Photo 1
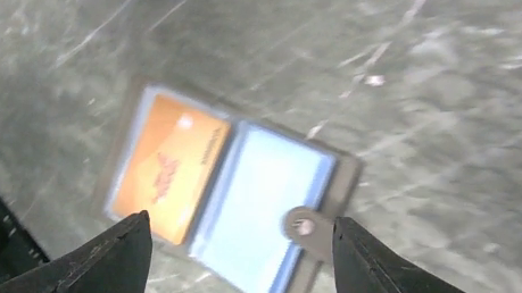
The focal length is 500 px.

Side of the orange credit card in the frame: left.
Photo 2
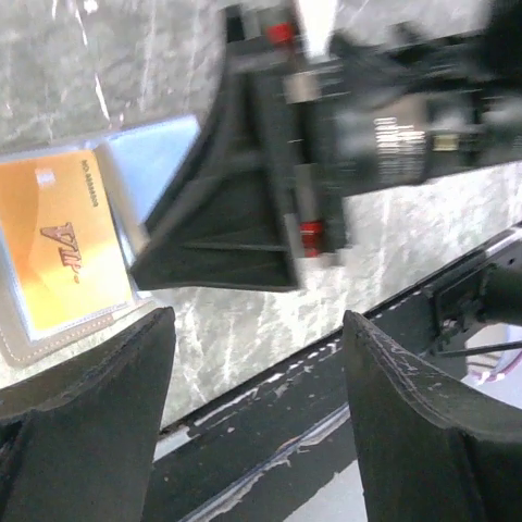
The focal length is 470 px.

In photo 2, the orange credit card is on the left.
